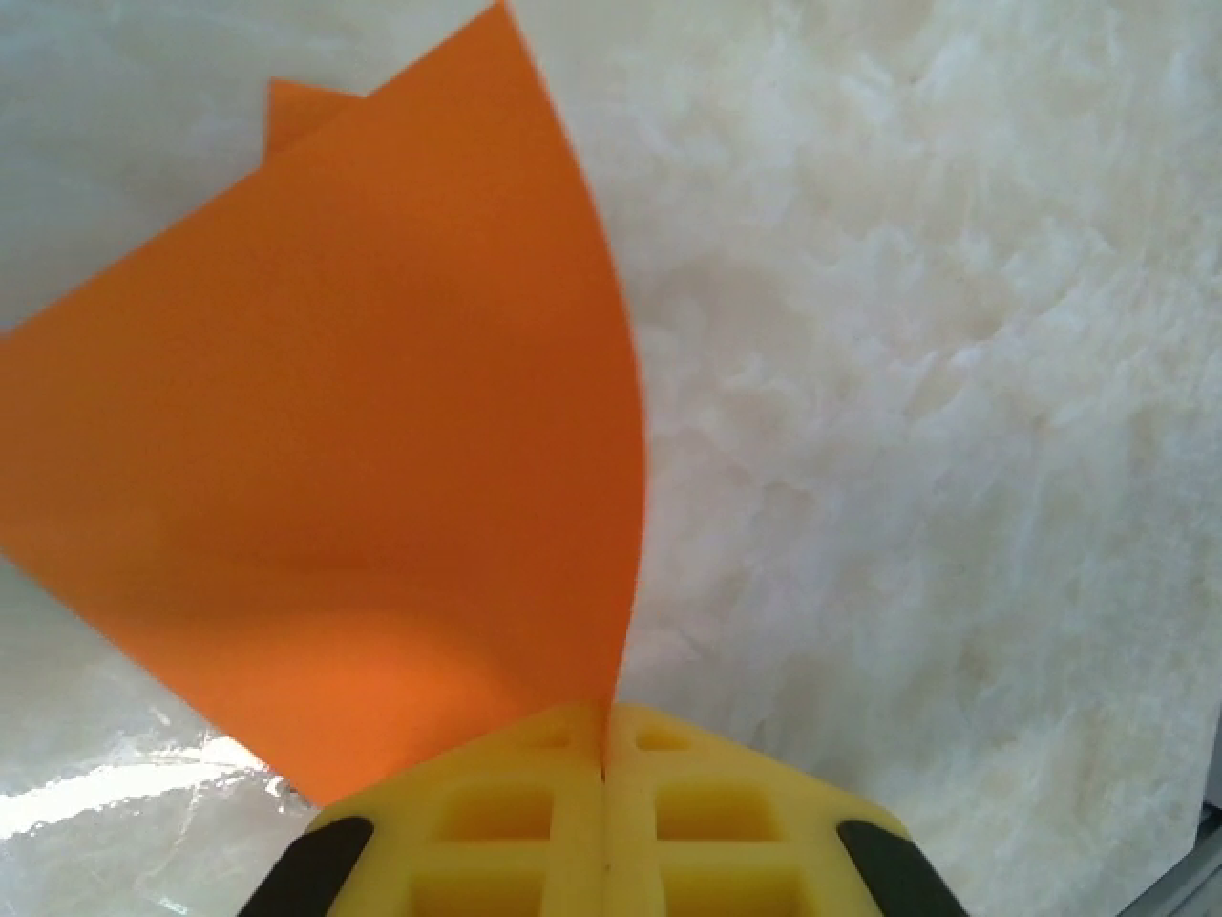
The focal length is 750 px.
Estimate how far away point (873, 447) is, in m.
0.20
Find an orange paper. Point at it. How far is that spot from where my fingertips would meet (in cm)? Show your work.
Where the fingertips would meet: pixel (605, 739), depth ≈ 9.4 cm
Orange paper: pixel (325, 453), depth ≈ 12.3 cm
Forward = object depth − fingertip depth = 12.3 − 9.4 = 2.9 cm
Right of the fingertips ≈ -4.6 cm
Down from the fingertips ≈ -3.6 cm
Total distance = √(forward² + right² + down²) = √(2.9² + (-4.6)² + (-3.6)²) = 6.5 cm
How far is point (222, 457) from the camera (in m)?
0.12
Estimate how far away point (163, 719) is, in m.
0.12
